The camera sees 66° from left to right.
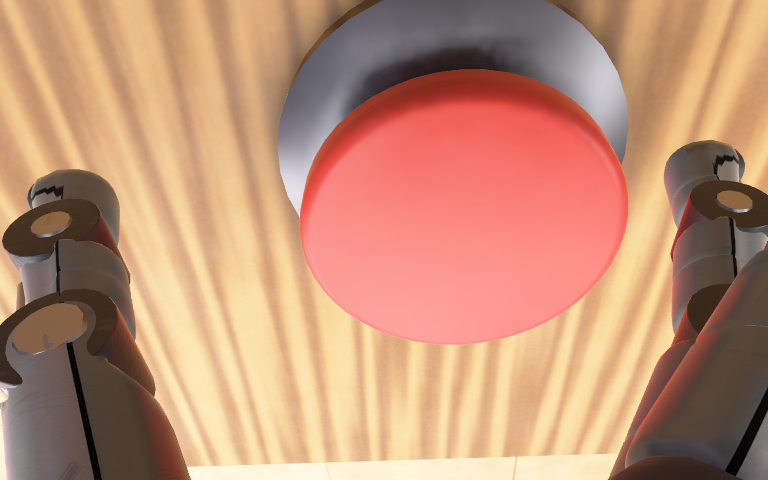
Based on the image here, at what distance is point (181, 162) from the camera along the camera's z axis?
20.2 centimetres

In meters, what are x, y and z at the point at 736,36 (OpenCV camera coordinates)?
(0.104, -0.060, 0.173)

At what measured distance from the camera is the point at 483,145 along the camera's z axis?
0.463ft

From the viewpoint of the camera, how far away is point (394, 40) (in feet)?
0.532

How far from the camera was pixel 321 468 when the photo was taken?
74.25 inches

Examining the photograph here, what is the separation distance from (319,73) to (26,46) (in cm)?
8.9

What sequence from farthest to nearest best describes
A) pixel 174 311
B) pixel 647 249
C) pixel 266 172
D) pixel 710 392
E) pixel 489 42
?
1. pixel 174 311
2. pixel 647 249
3. pixel 266 172
4. pixel 489 42
5. pixel 710 392

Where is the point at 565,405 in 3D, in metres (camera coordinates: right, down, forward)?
(0.090, 0.082, 0.293)

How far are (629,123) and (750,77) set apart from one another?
0.120 ft

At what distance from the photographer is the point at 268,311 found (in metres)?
0.250

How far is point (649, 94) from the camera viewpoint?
0.608 ft

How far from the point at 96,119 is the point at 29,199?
83mm

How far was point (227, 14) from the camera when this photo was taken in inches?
6.69

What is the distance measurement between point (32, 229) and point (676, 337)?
106 mm

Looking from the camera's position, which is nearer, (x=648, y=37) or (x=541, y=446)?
(x=648, y=37)

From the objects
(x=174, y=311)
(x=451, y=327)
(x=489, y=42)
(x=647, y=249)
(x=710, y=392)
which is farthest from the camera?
(x=174, y=311)

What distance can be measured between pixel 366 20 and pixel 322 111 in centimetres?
2.9

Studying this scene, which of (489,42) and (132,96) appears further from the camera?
(132,96)

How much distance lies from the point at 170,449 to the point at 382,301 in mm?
106

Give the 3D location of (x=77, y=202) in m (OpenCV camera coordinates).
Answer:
(-0.057, -0.007, 0.109)

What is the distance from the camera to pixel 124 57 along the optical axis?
0.585ft

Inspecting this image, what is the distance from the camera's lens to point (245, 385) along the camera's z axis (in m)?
0.284

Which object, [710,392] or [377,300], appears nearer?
[710,392]
